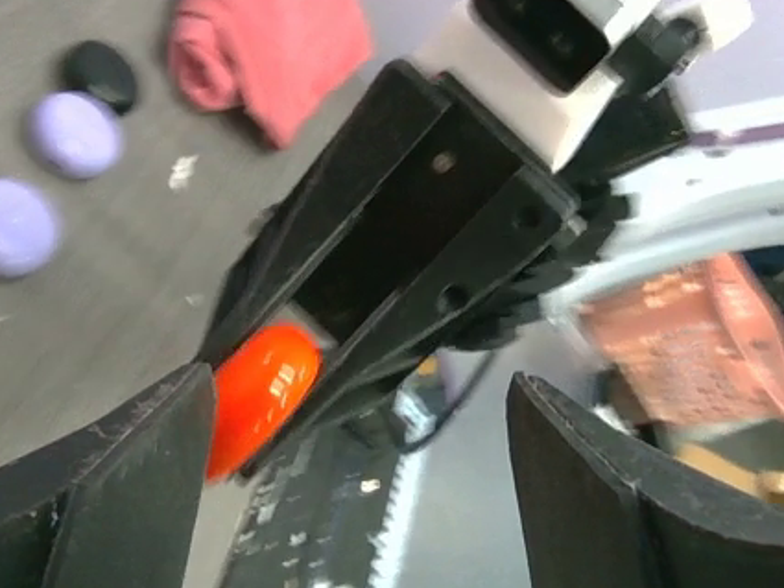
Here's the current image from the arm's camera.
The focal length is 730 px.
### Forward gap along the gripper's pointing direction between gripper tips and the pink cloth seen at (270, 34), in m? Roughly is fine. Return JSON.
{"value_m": 0.41}

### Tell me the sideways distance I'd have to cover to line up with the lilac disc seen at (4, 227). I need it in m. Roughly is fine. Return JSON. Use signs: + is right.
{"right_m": -0.17}

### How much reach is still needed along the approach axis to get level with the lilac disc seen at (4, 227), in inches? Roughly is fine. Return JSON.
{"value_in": 6}

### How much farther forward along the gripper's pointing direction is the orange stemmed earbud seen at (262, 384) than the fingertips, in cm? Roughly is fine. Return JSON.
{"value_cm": 2}

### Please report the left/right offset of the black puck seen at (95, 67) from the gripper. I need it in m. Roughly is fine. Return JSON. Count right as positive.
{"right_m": -0.16}

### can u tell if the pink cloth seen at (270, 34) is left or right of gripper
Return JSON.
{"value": "left"}

